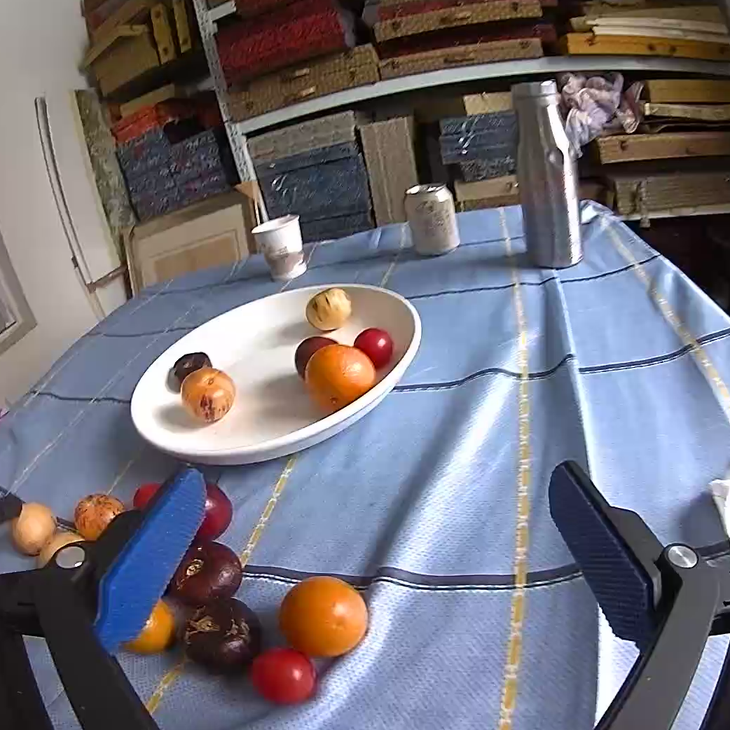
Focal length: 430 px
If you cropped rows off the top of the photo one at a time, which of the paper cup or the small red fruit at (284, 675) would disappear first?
The paper cup

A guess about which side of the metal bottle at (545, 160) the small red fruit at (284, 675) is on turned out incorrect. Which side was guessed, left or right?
Right

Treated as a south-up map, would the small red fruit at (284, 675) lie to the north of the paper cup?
Yes

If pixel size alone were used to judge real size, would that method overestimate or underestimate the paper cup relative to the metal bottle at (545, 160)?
Underestimate

